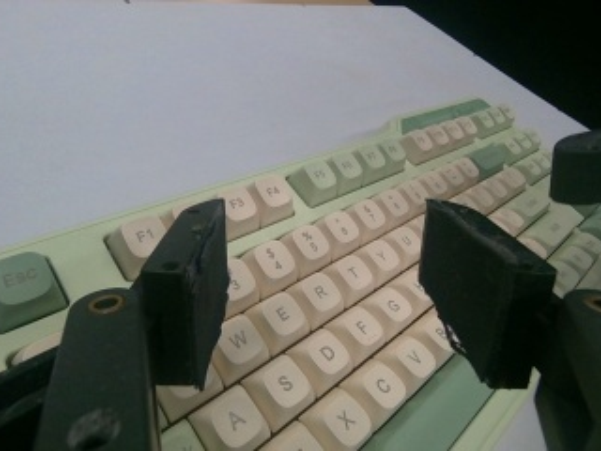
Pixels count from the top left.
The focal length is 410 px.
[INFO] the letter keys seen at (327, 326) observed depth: 5.8 in.
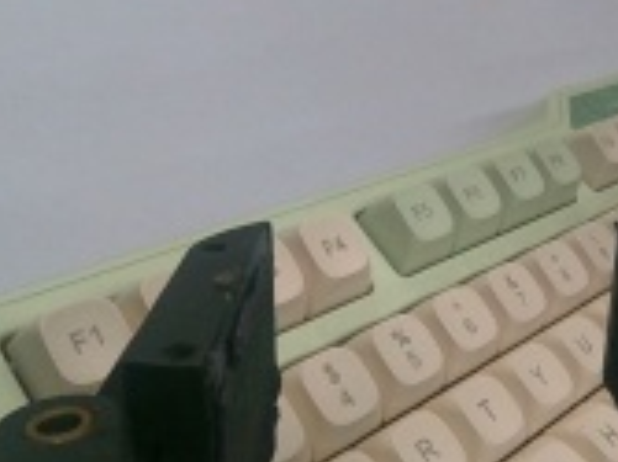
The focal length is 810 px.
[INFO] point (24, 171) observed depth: 8.3 in.
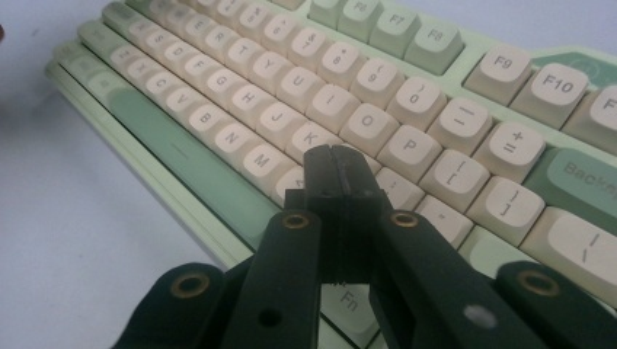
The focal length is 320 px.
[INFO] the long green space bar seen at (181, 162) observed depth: 5.4 in.
